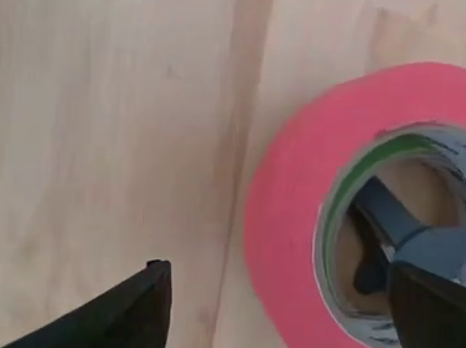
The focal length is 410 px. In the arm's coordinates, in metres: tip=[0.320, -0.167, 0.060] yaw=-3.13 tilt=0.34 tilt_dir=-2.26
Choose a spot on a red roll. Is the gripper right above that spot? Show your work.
Red roll: pixel (284, 208)
Where the gripper would land: (266, 267)
Offset right in the picture: about 0.005 m
Offset up in the picture: about 0.018 m
Picture right, in the arm's axes = (cos(yaw), sin(yaw)) = (cos(-3.13), sin(-3.13)) = (-1.000, -0.012)
Picture up, in the arm's axes = (-sin(yaw), cos(yaw)) = (0.012, -1.000)
Move = offset right * picture right + offset up * picture up = 0.005 * (-1.000, -0.012) + 0.018 * (0.012, -1.000) = (-0.005, -0.018) m
New position = tip + move = (0.320, -0.167) + (-0.005, -0.018) = (0.315, -0.185) m
Distance to move = sqrt((-0.005)^2 + (-0.018)^2) = 0.019 m
Lined up (within 0.02 m)? 0.019 < 0.02, so yes
